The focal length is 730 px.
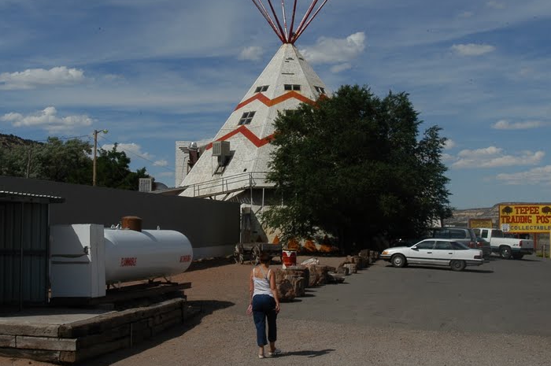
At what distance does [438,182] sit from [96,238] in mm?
38191

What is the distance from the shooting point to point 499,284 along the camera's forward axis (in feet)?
81.2

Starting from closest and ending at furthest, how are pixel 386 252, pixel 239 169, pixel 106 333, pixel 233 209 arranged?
pixel 106 333, pixel 386 252, pixel 233 209, pixel 239 169

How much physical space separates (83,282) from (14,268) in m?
1.23

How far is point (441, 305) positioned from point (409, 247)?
52.6 feet

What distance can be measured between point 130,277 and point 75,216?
9304mm

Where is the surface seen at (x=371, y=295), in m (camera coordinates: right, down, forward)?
(2.60, 3.05, 19.96)

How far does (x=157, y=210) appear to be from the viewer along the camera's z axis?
30.5 metres

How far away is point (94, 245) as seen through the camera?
12520 mm

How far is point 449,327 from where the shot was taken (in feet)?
45.6

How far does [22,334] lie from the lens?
10068 mm

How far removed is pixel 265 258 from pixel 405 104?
3828cm

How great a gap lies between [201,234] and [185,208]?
2753mm

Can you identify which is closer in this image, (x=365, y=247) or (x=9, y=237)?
(x=9, y=237)

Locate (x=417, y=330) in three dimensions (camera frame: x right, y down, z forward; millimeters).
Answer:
(2609, 2698, 13488)

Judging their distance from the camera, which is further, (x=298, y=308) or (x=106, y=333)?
(x=298, y=308)

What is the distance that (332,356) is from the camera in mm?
10908

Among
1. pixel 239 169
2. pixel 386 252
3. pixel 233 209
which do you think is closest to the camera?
pixel 386 252

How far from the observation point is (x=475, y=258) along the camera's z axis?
3180 centimetres

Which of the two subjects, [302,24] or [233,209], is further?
[302,24]

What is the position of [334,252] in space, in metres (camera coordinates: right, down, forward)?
(3.75, 4.36, 46.18)

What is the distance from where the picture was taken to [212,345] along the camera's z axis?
39.2ft

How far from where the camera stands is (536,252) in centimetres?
6551
